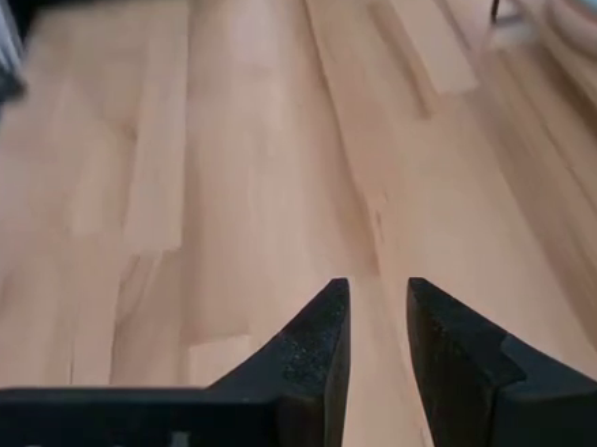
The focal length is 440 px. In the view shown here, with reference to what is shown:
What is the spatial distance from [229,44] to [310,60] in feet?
0.324

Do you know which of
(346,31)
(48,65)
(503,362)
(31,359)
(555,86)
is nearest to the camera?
(503,362)

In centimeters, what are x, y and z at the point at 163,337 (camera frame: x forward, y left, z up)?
(30.2, 8.8, -7.6)

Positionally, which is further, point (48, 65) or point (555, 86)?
point (48, 65)

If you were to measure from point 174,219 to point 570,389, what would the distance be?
331 mm

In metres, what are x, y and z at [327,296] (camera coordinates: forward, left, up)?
(0.093, -0.006, -0.015)

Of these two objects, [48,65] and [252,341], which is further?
[48,65]

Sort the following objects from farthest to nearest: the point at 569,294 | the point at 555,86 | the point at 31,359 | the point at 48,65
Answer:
the point at 48,65 > the point at 555,86 > the point at 31,359 > the point at 569,294

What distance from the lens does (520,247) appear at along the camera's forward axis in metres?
0.290

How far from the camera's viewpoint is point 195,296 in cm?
31.5

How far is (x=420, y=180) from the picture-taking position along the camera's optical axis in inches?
13.24

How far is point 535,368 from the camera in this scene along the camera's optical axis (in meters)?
0.060

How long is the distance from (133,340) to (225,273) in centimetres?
7.3

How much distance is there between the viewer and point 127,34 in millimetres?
523

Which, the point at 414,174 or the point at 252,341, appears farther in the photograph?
the point at 414,174

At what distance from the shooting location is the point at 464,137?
0.352 m

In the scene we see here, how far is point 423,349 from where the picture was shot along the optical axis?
0.299 feet

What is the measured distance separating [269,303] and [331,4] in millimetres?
360

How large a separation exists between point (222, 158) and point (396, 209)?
158mm

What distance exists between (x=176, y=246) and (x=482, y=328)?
29.5 centimetres

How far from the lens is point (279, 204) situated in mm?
347

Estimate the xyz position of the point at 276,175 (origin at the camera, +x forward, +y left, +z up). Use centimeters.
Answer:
(36.4, 1.7, 3.9)

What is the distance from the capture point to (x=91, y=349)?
1.006ft
